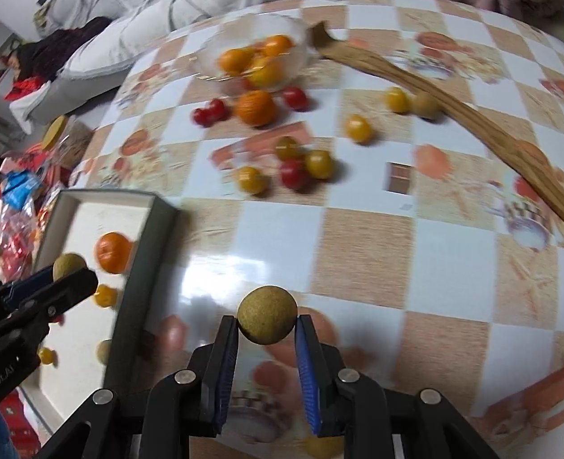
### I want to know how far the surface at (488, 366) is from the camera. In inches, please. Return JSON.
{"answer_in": 5.0}

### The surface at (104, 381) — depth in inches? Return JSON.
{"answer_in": 6.4}

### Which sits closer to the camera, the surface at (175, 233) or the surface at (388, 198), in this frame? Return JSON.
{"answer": "surface at (388, 198)"}

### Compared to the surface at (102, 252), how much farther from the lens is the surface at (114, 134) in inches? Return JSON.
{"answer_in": 5.0}

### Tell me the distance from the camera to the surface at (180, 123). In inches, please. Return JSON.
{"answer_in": 11.3}

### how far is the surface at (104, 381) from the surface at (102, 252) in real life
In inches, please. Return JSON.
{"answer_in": 4.5}

